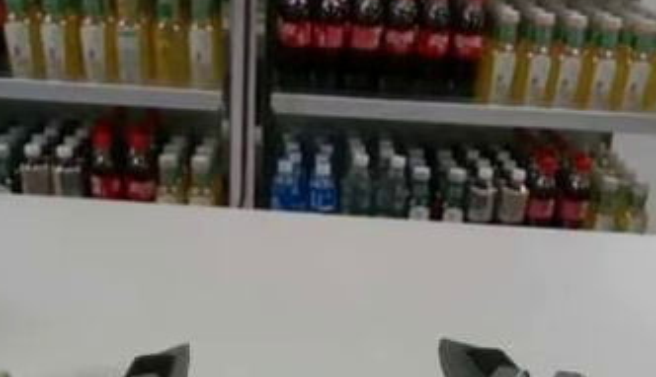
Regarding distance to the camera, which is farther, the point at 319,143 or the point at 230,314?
the point at 319,143

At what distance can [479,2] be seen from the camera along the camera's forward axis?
1357 millimetres

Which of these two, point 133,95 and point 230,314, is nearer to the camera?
point 230,314

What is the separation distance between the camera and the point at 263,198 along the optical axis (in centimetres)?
142.1

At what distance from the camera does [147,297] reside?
1.444 feet

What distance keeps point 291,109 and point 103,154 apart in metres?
0.41

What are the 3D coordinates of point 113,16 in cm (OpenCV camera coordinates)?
(-43.2, -34.2, 136.3)

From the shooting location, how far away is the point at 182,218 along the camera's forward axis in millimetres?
567

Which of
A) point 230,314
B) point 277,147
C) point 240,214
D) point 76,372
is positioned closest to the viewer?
point 76,372

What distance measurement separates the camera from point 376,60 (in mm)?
1385

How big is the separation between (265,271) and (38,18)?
3.529ft

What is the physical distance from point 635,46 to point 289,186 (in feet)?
2.54

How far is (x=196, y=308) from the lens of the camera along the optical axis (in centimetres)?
43.1

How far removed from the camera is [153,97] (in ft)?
4.40

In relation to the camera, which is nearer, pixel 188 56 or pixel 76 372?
pixel 76 372

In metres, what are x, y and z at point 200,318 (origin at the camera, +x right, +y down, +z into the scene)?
(-0.083, 0.085, 0.418)

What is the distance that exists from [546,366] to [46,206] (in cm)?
42.6

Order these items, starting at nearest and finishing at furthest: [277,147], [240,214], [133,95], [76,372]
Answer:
[76,372], [240,214], [133,95], [277,147]

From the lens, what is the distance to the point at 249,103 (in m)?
1.27

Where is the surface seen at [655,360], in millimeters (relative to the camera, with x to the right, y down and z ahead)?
(214, 112, 416)

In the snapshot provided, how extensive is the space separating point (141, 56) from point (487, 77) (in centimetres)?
70.9

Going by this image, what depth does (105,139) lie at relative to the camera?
1.42 meters

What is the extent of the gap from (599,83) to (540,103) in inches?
5.00
